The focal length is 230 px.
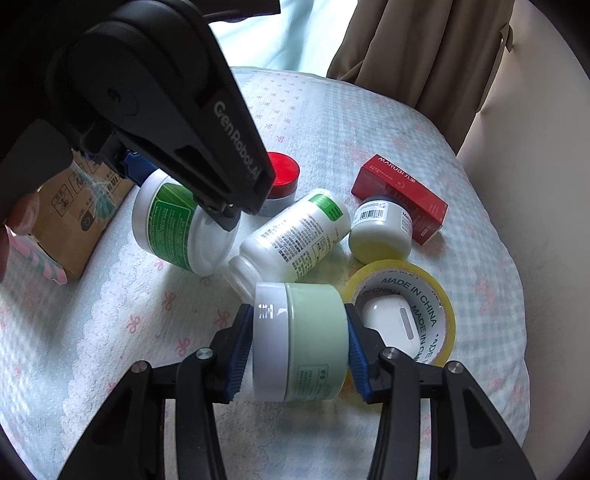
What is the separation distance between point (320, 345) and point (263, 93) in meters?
0.47

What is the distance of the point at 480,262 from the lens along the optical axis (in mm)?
215

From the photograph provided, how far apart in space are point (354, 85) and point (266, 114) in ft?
1.28

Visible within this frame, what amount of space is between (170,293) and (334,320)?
0.439 ft

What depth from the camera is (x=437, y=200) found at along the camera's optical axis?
204 millimetres

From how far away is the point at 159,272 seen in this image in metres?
0.17

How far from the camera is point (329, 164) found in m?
0.27

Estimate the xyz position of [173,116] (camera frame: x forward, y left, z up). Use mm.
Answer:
(39, 27, 31)

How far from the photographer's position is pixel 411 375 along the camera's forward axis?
0.200 feet

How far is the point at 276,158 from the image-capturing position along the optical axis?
201 mm

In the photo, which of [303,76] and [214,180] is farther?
[303,76]

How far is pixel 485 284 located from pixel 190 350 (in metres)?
0.31

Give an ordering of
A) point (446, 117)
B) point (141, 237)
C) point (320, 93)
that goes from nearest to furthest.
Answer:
point (141, 237) < point (320, 93) < point (446, 117)

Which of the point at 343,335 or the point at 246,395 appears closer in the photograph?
the point at 343,335

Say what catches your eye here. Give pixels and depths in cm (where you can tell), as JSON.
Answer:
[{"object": "curtain", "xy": [424, 48]}, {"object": "white lid", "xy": [270, 350], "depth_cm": 8.5}, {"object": "yellow tape roll", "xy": [439, 295], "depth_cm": 14.5}]

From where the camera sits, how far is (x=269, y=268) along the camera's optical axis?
0.470 ft

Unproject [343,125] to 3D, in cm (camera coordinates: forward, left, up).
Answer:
(32.8, -8.0, 21.1)

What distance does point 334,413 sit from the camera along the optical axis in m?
0.12
